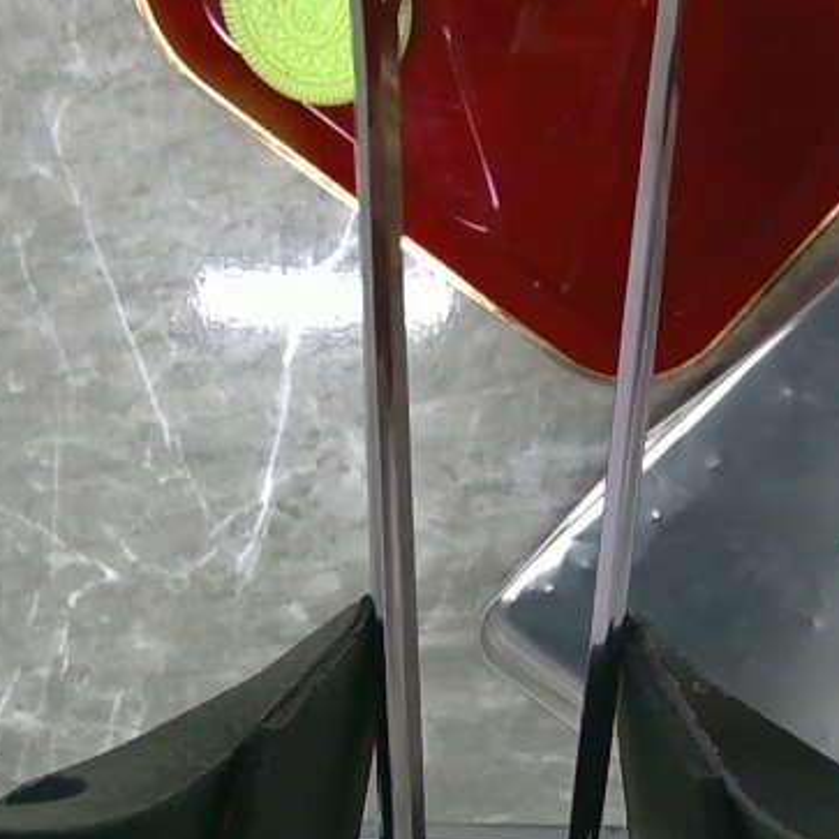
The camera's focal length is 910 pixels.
- lateral gap to the round green sandwich cookie at (290,19): 5.3 centimetres left
- required lateral move for the glossy red lacquer tray at (819,63): Right
